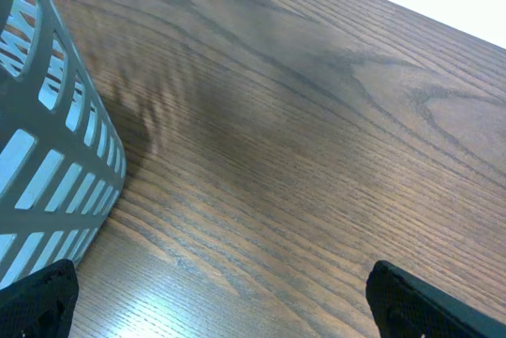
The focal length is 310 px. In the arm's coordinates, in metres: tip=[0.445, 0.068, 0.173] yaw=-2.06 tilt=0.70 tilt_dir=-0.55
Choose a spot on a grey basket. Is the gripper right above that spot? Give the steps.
Grey basket: at (22, 156)
Spot straight below the gripper: (208, 257)
Offset right in the image: about -0.065 m
Offset up in the image: about 0.037 m
Image right, in the arm's axes = (cos(yaw), sin(yaw)) = (cos(-2.06), sin(-2.06)) = (-0.470, -0.883)
Image up, in the arm's axes = (-sin(yaw), cos(yaw)) = (0.883, -0.470)
Move = offset right * image right + offset up * image up = -0.065 * (-0.470, -0.883) + 0.037 * (0.883, -0.470) = (0.063, 0.040) m
New position = tip + move = (0.445, 0.068) + (0.063, 0.040) = (0.508, 0.108) m
Length of the move = sqrt(0.063^2 + 0.040^2) = 0.075 m
Lined up (within 0.02 m)? 0.075 >= 0.02, so no
